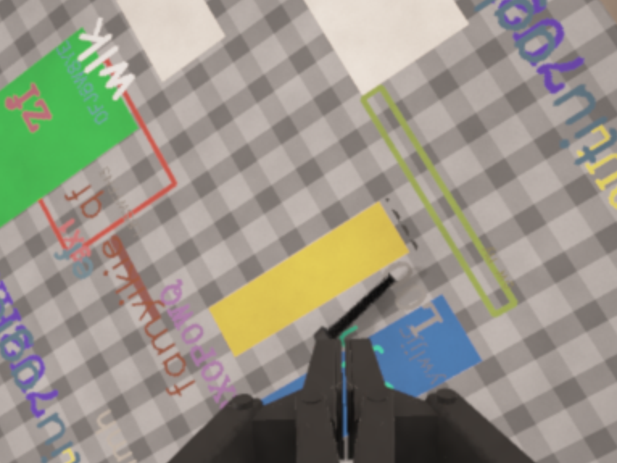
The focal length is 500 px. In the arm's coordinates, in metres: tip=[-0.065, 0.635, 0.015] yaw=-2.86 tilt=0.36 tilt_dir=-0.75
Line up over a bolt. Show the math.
Bolt: at (355, 310)
Where the gripper would land: (375, 344)
Error right in the image ≈ -0.008 m
Error up in the image ≈ 0.016 m
Image right, in the arm's axes = (cos(yaw), sin(yaw)) = (cos(-2.86), sin(-2.86)) = (-0.961, -0.278)
Image up, in the arm's axes = (-sin(yaw), cos(yaw)) = (0.278, -0.961)
Move = error right × image right + error up × image up = -0.008 × (-0.961, -0.278) + 0.016 × (0.278, -0.961) = (0.012, -0.013) m
Goal = tip + move = (-0.065, 0.635) + (0.012, -0.013) = (-0.053, 0.622) m
Length of the move = √(0.012² + (-0.013)²) = 0.018 m
Lined up already (within 0.02 m)? 0.018 < 0.02, so yes
